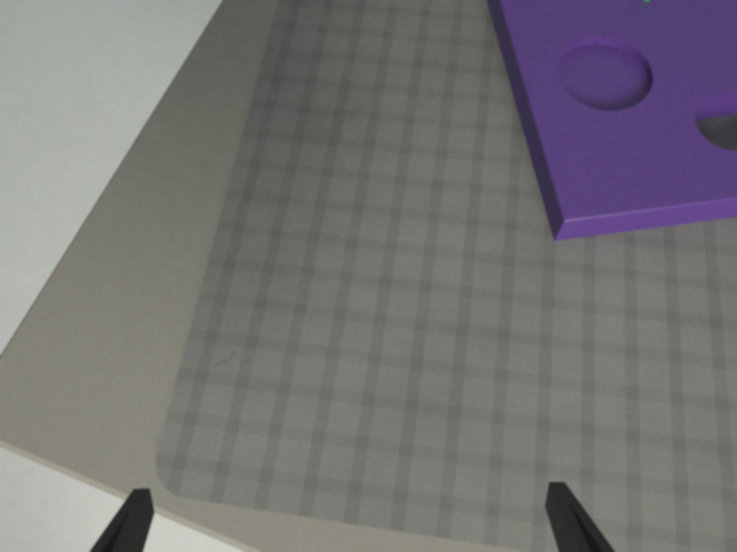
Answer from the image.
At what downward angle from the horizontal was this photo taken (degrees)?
66°.
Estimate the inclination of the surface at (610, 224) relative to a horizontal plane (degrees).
90°.
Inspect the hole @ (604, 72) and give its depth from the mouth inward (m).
0.004 m.
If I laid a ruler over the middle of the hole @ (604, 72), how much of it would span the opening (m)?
0.035 m.
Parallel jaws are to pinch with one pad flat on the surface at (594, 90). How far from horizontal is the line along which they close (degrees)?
90°.
